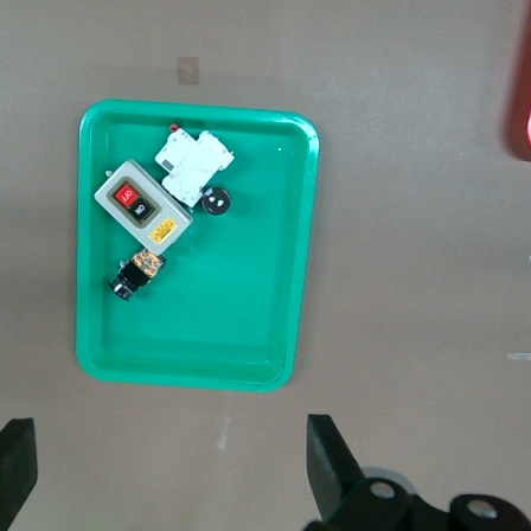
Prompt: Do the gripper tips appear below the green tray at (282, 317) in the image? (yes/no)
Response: yes

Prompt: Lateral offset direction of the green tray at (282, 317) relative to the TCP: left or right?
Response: right

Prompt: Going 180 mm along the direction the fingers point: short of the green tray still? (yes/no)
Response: yes

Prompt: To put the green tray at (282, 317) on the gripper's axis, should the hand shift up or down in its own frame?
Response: down

